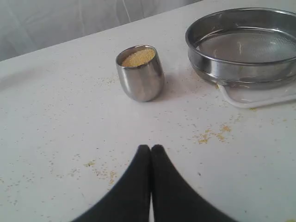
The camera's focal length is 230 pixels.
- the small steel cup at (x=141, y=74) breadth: 3 inches
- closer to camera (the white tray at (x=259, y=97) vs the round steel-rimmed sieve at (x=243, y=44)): the white tray
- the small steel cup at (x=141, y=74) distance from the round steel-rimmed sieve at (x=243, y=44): 9 inches
